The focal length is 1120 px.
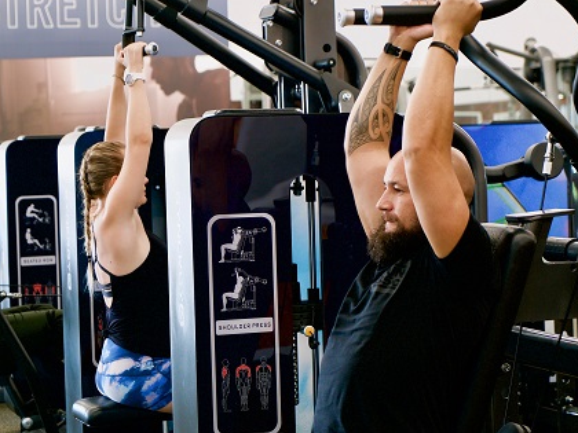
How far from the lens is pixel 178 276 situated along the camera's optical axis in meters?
3.10

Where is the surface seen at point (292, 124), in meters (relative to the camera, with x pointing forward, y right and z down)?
(3.09, 0.01, -0.25)

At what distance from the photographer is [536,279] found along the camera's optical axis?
2.59 meters

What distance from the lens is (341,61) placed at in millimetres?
3921

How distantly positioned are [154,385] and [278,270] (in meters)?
0.64

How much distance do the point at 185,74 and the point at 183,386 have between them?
685 centimetres

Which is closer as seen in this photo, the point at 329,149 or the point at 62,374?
the point at 329,149

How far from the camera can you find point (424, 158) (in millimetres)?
2125

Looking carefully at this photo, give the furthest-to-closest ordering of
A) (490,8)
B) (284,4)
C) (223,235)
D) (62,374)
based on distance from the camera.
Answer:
(62,374)
(284,4)
(223,235)
(490,8)

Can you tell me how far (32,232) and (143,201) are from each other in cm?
181

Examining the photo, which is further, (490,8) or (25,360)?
(25,360)

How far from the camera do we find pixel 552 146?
9.11 ft

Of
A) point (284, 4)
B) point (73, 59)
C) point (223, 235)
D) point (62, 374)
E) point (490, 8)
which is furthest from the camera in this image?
point (73, 59)

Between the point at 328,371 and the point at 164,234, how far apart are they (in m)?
1.90

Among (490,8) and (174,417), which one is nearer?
(490,8)

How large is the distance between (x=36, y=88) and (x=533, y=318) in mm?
7496

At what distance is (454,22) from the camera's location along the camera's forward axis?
7.04 ft

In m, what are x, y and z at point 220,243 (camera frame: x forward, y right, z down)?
(3.03, -0.18, 0.07)

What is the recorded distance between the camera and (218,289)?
119 inches

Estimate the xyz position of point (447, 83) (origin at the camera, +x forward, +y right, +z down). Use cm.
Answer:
(213, 30, -25)

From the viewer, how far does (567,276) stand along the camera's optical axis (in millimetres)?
2622

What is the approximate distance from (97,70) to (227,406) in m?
6.87

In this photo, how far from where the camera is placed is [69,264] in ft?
13.1
